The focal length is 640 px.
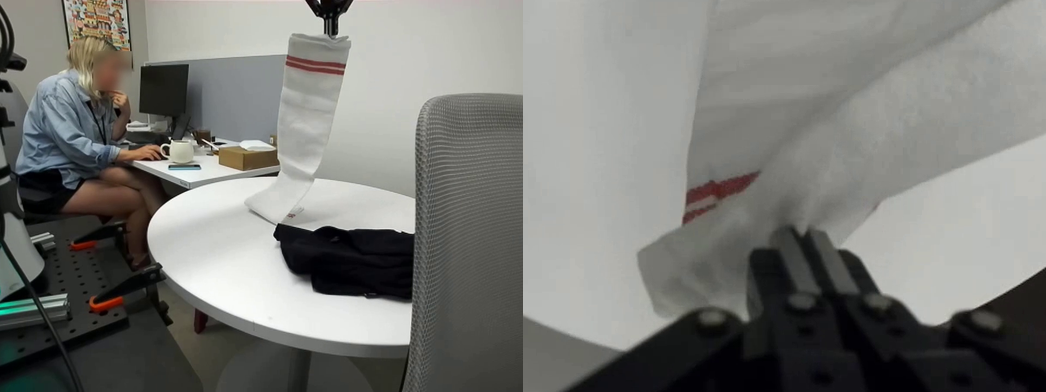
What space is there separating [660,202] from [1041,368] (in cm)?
59.3

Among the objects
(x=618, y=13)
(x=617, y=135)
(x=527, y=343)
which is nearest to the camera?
(x=618, y=13)

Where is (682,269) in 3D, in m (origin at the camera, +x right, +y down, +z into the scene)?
(-0.029, 0.021, 0.179)

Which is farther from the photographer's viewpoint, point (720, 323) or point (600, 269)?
point (600, 269)

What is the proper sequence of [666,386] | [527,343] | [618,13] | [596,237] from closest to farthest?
[666,386]
[618,13]
[596,237]
[527,343]

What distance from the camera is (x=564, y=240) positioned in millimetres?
700

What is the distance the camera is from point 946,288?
77.5cm

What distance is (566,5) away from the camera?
1.840 feet

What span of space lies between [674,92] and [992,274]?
41.7 cm

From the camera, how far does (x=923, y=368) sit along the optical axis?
0.105 metres

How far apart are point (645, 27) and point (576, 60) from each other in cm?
7.5

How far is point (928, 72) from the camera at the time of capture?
0.164 metres

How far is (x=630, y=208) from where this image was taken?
2.243 ft

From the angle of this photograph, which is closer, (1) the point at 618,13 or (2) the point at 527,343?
(1) the point at 618,13

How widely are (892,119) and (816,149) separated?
2.0 centimetres

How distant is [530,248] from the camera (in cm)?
70.2

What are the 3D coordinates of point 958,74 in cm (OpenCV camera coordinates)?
(4.1, -3.0, 16.4)

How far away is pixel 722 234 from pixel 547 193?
546mm

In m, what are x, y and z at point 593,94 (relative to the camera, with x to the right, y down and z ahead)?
(-0.188, -0.101, 0.609)

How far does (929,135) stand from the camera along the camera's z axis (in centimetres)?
16.6

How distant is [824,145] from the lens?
0.167 m

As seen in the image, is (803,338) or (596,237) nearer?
(803,338)
